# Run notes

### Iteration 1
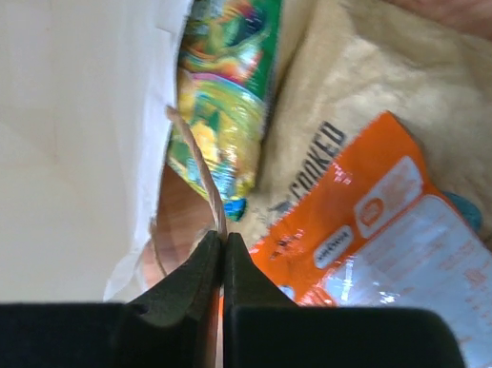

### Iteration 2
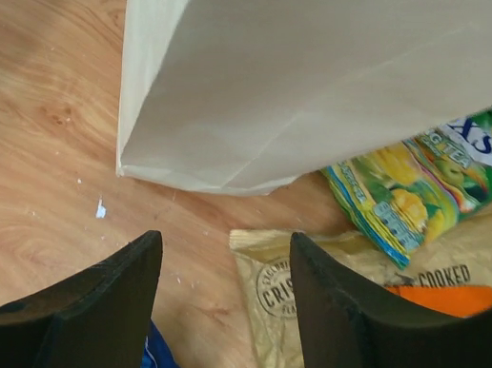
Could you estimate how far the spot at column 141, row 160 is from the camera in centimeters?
20.5 cm.
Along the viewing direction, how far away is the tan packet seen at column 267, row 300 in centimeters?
25.5 cm.
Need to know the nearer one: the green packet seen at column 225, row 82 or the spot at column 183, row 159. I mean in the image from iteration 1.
The green packet seen at column 225, row 82.
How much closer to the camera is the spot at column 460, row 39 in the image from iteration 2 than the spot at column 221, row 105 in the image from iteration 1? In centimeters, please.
7.1 cm.
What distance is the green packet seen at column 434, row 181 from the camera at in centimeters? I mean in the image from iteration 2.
26.4 cm.
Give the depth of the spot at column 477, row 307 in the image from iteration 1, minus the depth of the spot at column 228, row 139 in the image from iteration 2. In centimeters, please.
-5.8 cm.
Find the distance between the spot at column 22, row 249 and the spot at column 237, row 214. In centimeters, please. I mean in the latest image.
16.1 cm.
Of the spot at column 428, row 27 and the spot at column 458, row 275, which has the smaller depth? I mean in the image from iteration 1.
The spot at column 458, row 275.
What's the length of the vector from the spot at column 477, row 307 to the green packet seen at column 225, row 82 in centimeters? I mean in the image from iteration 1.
12.8 cm.
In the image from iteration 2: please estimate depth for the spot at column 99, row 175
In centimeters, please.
28.4 cm.
